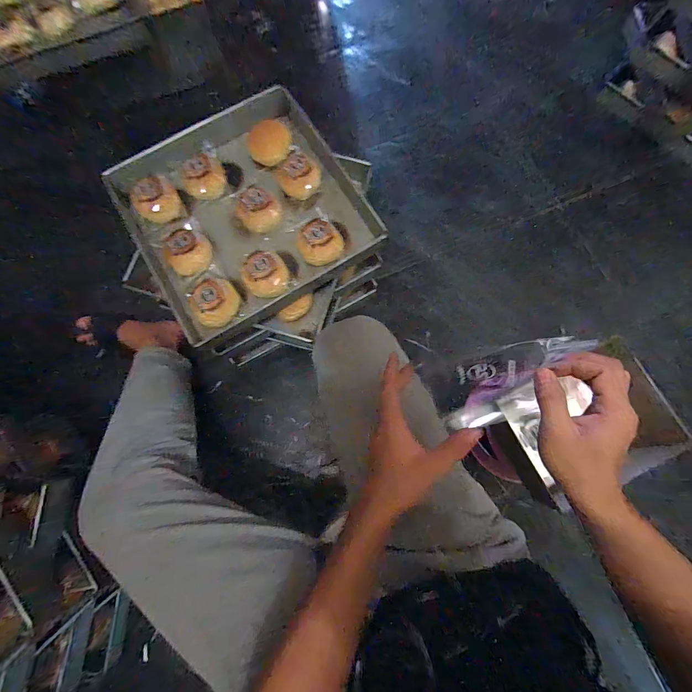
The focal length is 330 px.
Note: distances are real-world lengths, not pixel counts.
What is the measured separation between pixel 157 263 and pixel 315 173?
35.7 cm

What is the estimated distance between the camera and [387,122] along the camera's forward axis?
0.98 m

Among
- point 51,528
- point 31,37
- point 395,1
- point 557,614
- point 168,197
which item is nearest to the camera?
point 557,614

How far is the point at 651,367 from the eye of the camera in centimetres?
69.6

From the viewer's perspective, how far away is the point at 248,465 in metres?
0.79

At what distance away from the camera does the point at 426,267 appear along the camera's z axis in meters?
0.93

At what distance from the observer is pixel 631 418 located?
29.1 cm

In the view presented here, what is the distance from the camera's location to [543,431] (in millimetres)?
318

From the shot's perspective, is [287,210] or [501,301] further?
[501,301]

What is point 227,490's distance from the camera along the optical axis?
29.64 inches

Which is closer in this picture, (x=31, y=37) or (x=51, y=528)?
(x=51, y=528)

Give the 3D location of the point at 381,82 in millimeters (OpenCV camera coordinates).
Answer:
(110, -815, 1022)

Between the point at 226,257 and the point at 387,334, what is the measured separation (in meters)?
0.36

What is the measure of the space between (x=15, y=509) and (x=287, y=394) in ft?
1.70

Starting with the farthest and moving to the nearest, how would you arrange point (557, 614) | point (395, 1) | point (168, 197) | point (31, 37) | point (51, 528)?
point (395, 1), point (31, 37), point (168, 197), point (51, 528), point (557, 614)

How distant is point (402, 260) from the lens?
0.95 meters

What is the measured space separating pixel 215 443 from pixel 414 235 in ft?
2.48

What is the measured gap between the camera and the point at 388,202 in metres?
0.95

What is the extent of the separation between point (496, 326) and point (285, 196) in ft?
2.03

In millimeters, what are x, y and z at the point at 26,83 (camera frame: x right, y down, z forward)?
(-663, -545, 686)

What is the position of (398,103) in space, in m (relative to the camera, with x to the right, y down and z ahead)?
(0.157, -0.722, 0.981)

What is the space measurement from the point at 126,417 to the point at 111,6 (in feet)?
3.50

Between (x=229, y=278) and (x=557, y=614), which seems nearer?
(x=557, y=614)
